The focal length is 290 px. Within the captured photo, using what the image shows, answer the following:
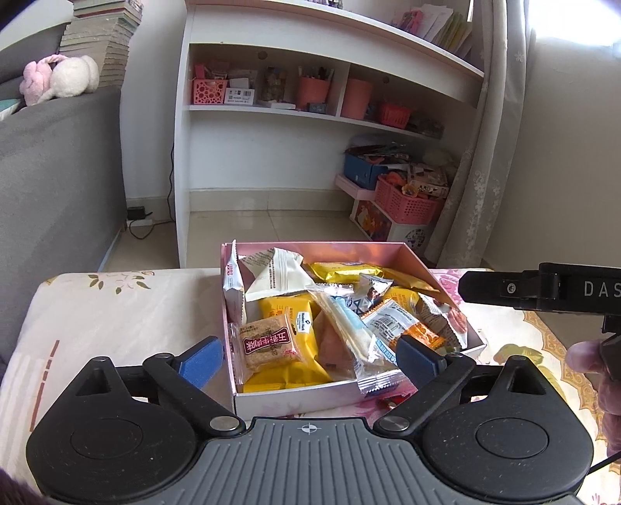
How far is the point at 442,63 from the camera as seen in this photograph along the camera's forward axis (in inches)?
23.91

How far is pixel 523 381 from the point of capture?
0.07m

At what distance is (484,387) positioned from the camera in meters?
0.08

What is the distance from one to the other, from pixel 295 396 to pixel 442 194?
89.9cm

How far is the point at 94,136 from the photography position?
0.54 metres

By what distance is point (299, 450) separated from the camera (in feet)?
0.17

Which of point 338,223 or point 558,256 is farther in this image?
point 338,223

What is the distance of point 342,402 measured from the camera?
0.23m

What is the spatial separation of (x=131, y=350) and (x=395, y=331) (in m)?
0.26

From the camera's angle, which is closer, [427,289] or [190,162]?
[427,289]

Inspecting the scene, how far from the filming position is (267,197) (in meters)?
1.19

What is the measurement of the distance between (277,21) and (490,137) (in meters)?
0.66

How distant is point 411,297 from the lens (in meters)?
0.30

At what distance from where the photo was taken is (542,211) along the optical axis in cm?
70.9

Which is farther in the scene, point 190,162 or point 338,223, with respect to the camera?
point 338,223

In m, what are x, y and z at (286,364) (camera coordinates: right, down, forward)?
(-0.019, 0.075, 0.219)

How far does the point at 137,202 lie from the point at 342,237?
82.5 cm

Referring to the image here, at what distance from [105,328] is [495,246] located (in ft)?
3.75

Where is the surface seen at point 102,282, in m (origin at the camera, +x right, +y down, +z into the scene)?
(-0.258, 0.017, 0.292)

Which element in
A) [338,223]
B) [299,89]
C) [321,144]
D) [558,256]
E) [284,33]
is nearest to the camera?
[284,33]

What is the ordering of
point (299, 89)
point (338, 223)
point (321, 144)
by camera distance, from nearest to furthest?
1. point (299, 89)
2. point (321, 144)
3. point (338, 223)

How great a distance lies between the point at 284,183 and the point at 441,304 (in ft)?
3.36

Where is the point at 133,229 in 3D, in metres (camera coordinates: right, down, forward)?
(-0.653, -0.145, 0.916)
